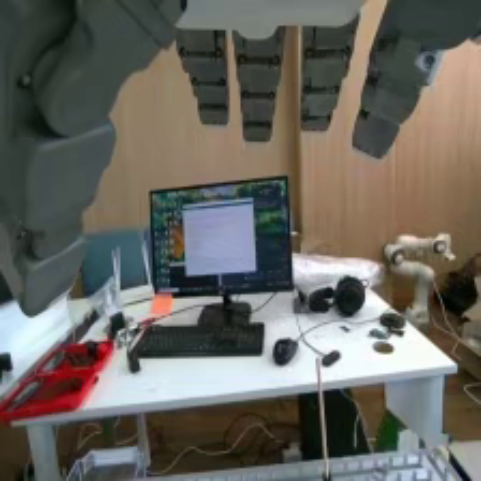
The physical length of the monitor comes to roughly 53.2 cm.
